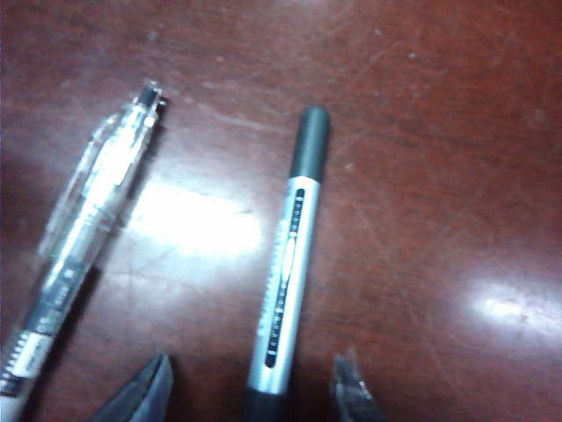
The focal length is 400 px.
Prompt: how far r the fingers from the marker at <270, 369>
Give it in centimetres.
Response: About 0.5 centimetres straight-line.

